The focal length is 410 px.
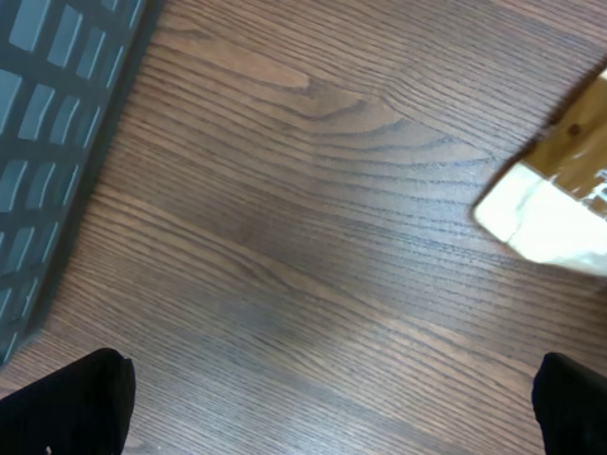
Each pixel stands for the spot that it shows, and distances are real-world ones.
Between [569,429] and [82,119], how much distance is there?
251 mm

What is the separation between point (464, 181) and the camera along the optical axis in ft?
0.88

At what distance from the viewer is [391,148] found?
0.27 metres

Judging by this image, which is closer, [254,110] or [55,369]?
[254,110]

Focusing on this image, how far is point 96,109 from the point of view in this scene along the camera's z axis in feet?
0.78

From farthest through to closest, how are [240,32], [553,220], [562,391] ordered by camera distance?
[240,32] > [553,220] > [562,391]

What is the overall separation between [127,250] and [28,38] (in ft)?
0.51

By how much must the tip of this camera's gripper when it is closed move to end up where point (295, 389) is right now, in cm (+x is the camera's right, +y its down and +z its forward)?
(-1.0, 8.0, 19.4)

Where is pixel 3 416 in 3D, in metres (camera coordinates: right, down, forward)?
(-0.049, 0.031, 0.068)

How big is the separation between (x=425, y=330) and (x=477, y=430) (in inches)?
3.16

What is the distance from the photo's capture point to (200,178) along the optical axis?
0.935 ft

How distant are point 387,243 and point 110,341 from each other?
0.686 feet

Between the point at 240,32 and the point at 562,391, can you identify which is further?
the point at 240,32

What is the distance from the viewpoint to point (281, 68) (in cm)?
27.5

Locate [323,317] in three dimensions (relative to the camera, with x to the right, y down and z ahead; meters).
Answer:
(0.014, 0.062, 0.283)

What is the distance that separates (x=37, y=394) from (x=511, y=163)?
0.28 m

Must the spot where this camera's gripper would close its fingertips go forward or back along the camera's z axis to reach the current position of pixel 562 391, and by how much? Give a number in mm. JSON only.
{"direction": "back", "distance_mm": 17}

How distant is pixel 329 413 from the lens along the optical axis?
287 millimetres

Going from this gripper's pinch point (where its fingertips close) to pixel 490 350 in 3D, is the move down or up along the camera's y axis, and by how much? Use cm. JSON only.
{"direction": "down", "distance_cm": 5.0}

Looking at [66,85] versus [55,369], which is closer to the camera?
[66,85]

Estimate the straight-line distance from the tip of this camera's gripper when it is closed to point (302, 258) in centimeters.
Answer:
18.7

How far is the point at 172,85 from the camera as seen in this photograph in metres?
0.28

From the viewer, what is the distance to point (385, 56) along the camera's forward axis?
268 millimetres

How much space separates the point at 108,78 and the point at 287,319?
0.605ft

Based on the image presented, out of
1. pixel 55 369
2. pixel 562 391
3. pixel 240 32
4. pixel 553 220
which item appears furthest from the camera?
pixel 55 369

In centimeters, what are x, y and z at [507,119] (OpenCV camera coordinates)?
(13.4, -7.1, 26.2)

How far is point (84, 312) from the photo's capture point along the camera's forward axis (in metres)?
0.30
